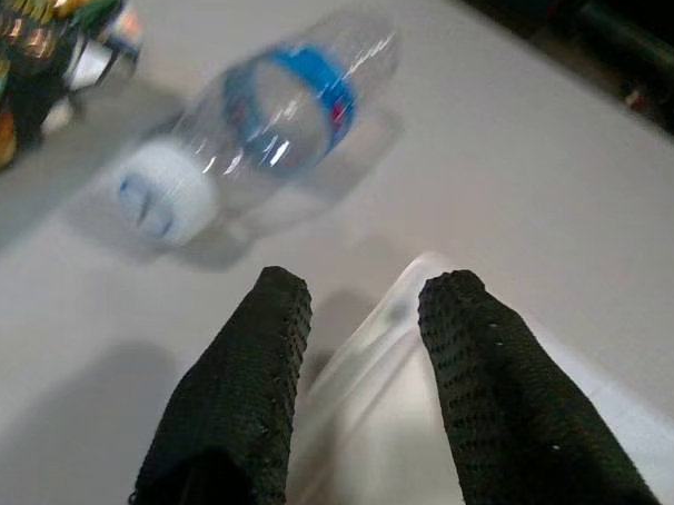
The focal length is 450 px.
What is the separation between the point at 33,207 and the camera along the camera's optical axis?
0.528ft

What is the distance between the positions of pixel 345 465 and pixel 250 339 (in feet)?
0.27

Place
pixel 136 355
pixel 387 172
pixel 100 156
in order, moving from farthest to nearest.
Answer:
pixel 387 172 → pixel 100 156 → pixel 136 355

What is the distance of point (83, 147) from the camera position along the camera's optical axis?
0.18 meters

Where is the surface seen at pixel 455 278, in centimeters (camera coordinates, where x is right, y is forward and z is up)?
(2.4, 9.1, -0.5)

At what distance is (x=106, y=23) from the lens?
0.17 m

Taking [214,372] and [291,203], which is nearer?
[214,372]

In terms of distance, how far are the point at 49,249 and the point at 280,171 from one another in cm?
9.2

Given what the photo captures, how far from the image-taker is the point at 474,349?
7.2 centimetres

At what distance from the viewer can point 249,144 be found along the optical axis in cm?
17.2

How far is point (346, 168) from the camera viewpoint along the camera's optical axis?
229 millimetres

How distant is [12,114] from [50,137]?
37 millimetres

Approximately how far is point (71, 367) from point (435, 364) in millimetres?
110

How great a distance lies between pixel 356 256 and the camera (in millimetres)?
195

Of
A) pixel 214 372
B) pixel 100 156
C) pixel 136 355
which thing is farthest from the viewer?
pixel 100 156

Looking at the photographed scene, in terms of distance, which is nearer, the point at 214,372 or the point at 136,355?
the point at 214,372

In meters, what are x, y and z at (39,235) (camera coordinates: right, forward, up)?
(-0.103, 0.156, 0.006)

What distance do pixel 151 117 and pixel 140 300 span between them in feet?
0.31

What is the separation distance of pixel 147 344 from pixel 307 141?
10.0 centimetres

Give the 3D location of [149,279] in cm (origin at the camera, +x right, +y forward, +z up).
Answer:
(-6.7, 16.2, -1.0)

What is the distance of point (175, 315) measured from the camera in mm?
156

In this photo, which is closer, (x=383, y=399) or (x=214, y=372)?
(x=214, y=372)

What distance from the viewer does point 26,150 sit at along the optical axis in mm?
158
